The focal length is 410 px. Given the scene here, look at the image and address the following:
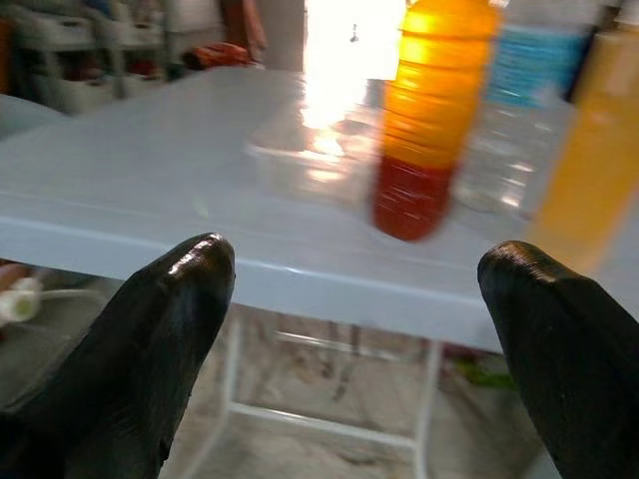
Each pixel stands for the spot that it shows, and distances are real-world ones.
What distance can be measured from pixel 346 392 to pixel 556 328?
100.9 centimetres

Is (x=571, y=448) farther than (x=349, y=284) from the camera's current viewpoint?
No

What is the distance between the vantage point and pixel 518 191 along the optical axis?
0.325 meters

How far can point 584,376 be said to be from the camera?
2.54 inches

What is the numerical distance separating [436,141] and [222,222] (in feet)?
0.546

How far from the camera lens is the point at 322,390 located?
1011mm

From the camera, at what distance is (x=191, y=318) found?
0.078 metres

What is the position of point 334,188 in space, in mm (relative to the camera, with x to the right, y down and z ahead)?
(13, -39, 339)

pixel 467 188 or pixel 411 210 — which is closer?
pixel 411 210

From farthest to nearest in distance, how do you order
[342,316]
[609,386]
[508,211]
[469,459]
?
1. [469,459]
2. [508,211]
3. [342,316]
4. [609,386]

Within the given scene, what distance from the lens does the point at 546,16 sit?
0.871 feet

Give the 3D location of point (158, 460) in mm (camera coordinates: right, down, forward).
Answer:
(-28, 40, 71)

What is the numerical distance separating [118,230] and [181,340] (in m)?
0.257

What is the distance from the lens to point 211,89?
0.780 m

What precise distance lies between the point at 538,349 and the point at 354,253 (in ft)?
0.665

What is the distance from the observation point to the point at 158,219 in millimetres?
312

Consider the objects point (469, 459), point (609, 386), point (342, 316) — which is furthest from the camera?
point (469, 459)

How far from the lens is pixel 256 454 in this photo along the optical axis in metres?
0.874

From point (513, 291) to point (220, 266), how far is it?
0.213 feet

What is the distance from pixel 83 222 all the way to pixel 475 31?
298mm

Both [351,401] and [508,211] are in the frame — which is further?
[351,401]

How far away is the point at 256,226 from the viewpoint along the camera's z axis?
1.001 ft

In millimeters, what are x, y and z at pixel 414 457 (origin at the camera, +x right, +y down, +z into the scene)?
(186, 434, 782)
